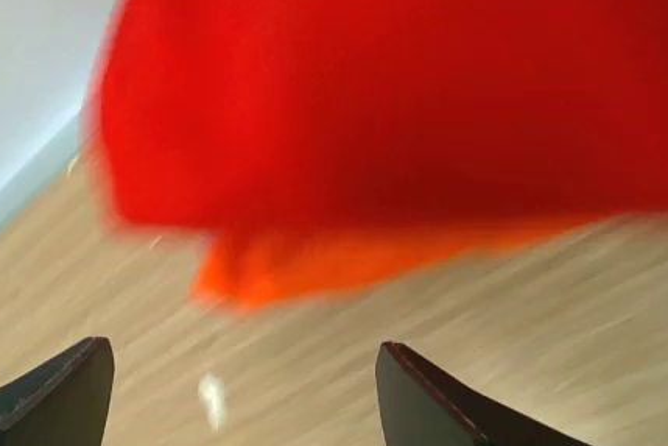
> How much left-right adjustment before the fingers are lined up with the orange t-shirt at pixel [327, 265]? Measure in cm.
right 2.9
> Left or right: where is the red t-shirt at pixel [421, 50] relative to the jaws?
right
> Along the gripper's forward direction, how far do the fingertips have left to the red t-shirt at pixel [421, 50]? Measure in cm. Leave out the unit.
8.8
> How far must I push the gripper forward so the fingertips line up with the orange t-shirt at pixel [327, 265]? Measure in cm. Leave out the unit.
5.7
